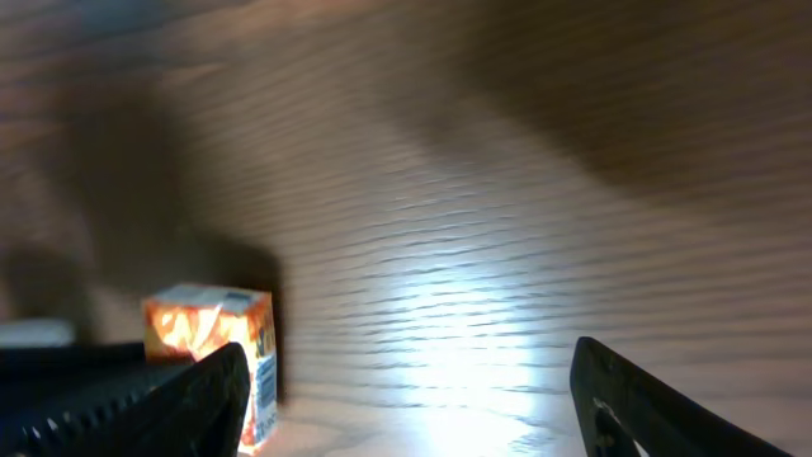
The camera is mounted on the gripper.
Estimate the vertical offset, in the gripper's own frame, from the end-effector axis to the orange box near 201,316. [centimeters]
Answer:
down 3.4cm
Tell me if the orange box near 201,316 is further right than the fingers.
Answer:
no
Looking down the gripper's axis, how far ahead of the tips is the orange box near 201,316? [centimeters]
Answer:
about 6.7cm
